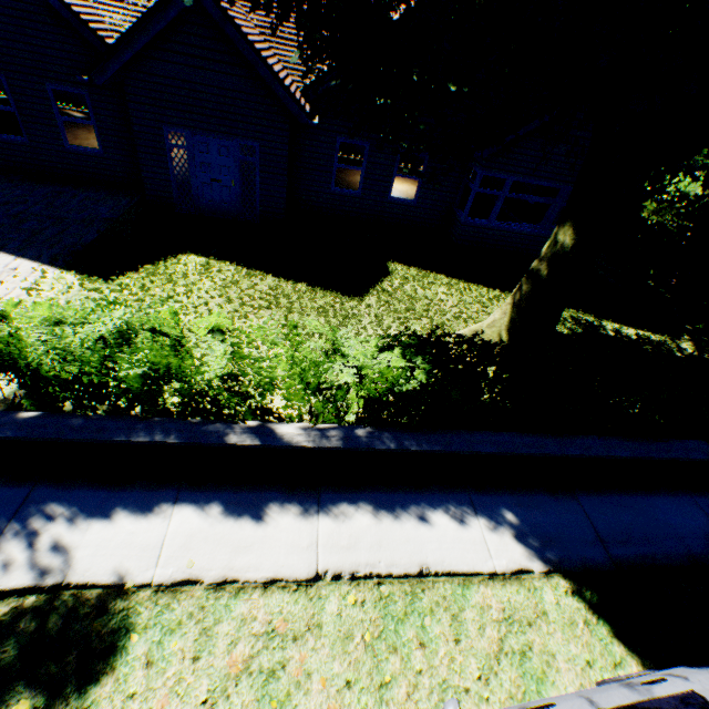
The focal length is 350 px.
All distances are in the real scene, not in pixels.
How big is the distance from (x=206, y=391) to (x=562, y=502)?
540 centimetres

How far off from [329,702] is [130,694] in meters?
1.77

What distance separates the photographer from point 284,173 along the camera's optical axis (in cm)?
1057

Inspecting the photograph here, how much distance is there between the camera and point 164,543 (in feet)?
13.3

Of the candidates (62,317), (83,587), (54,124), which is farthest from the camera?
(54,124)

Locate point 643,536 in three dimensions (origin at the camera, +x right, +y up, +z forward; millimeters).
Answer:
(4220, -2665, 5184)

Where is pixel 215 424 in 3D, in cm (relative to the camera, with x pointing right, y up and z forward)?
(-176, -89, 448)

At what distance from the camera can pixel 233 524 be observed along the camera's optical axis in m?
4.34

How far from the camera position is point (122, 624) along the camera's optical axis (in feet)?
11.4

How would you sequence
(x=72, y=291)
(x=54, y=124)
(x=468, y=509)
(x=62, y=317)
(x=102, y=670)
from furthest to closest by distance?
(x=54, y=124), (x=72, y=291), (x=468, y=509), (x=62, y=317), (x=102, y=670)

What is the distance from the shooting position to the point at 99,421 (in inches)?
167

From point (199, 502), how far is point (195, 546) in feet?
1.74

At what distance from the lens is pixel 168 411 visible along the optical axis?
4457 millimetres

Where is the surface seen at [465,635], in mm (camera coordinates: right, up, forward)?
(1222, -3082, 3891)

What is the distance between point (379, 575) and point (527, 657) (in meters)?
1.75

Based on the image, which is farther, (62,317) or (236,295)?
(236,295)

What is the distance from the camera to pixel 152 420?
4.41 m

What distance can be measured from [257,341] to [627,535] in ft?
22.3

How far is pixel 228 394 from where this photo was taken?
447 cm

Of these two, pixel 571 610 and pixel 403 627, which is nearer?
pixel 403 627

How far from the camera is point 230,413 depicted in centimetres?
464

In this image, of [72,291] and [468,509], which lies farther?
[72,291]

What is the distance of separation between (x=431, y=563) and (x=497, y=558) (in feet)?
3.01
